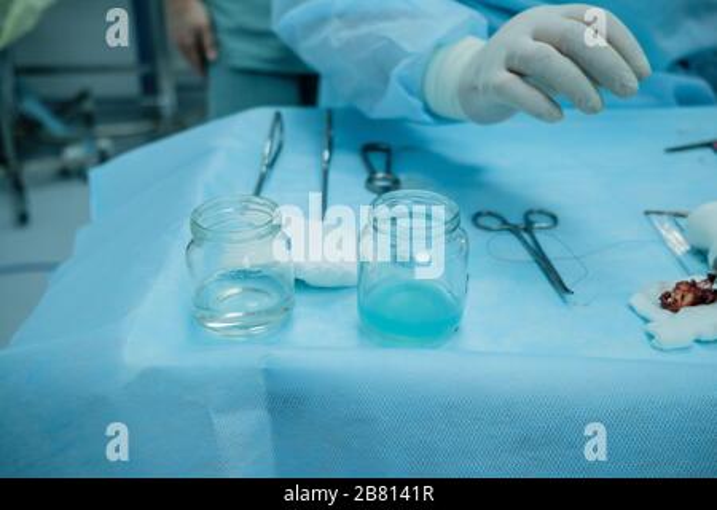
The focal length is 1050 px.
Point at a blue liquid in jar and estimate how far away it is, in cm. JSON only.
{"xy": [410, 311], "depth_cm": 62.8}
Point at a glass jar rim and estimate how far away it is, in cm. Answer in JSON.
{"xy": [416, 201], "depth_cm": 67.6}
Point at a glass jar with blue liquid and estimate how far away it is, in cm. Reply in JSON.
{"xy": [413, 268], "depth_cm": 65.4}
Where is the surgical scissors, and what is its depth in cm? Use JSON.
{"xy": [528, 238], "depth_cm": 73.3}
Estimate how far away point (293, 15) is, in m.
0.91
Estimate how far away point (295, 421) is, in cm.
60.4
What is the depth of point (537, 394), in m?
0.59
